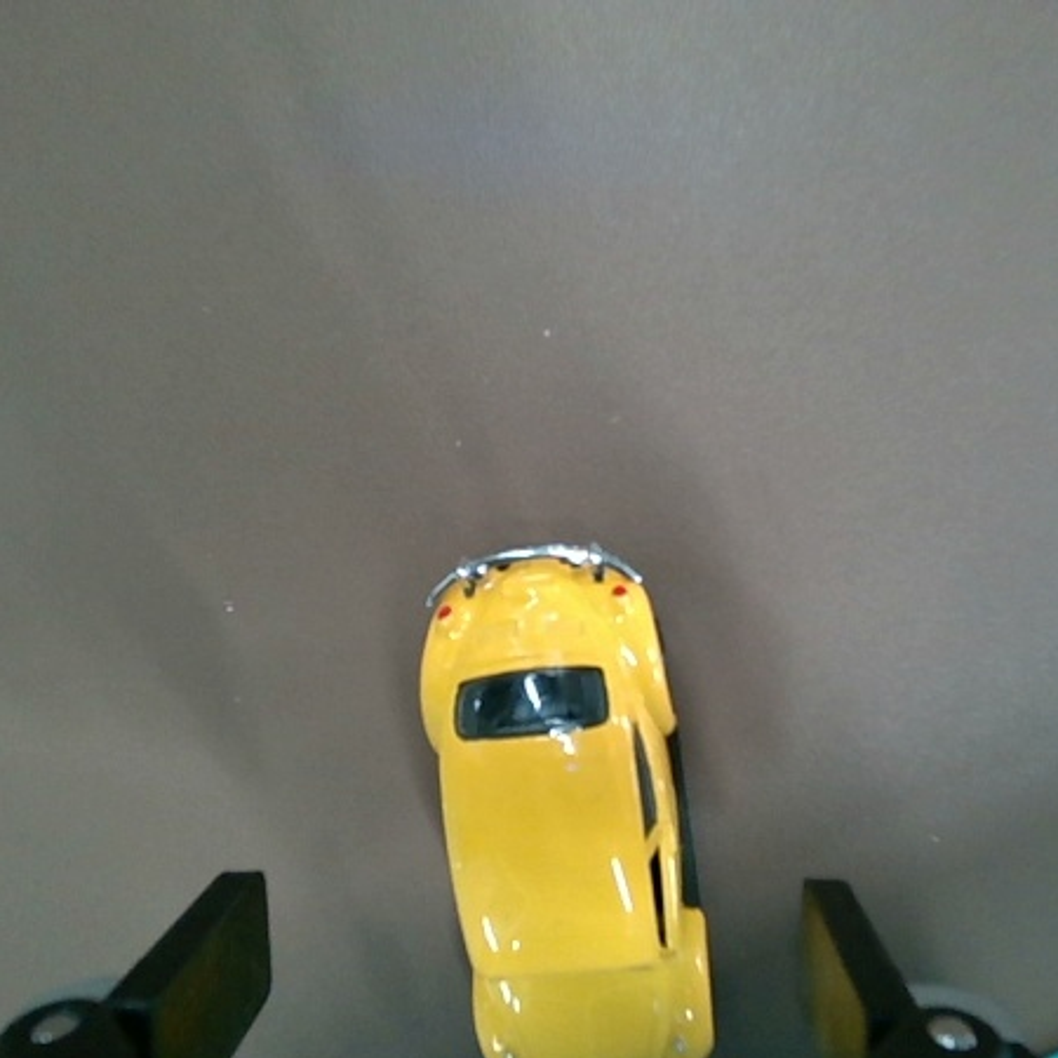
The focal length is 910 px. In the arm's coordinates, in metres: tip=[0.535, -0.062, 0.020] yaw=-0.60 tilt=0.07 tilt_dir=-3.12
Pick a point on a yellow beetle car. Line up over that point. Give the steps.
Yellow beetle car: pixel (560, 842)
Spot straight below the gripper: (543, 899)
Offset right in the image ~ 0.005 m
Offset up in the image ~ 0.013 m
Image right, in the arm's axes = (cos(yaw), sin(yaw)) = (cos(-0.60), sin(-0.60)) = (0.825, -0.565)
Image up, in the arm's axes = (-sin(yaw), cos(yaw)) = (0.565, 0.825)
Move = offset right * image right + offset up * image up = 0.005 * (0.825, -0.565) + 0.013 * (0.565, 0.825) = (0.011, 0.008) m
Target = tip + move = (0.535, -0.062) + (0.011, 0.008) = (0.546, -0.054) m
Distance to move = sqrt(0.011**2 + 0.008**2) = 0.014 m
Lined up before moving (within 0.02 m)? 0.014 < 0.02, so yes
